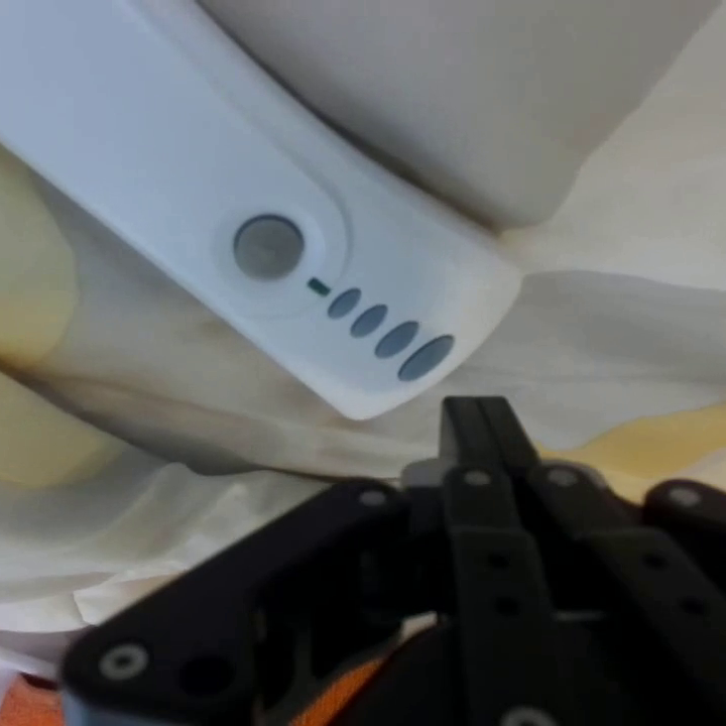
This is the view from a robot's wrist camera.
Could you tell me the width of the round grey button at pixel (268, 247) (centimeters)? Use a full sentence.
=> A grasp on the round grey button at pixel (268, 247) requires a jaw opening of about 1.5 cm.
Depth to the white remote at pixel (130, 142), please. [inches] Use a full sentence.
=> The camera is separated from the white remote at pixel (130, 142) by 5.7 in.
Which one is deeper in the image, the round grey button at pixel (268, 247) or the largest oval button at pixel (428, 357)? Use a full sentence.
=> Of the largest oval button at pixel (428, 357) and the round grey button at pixel (268, 247), the more distant from the viewpoint is the largest oval button.
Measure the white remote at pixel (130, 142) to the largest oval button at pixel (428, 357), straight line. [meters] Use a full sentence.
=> The real-world distance between the white remote at pixel (130, 142) and the largest oval button at pixel (428, 357) is approximately 0.086 m.
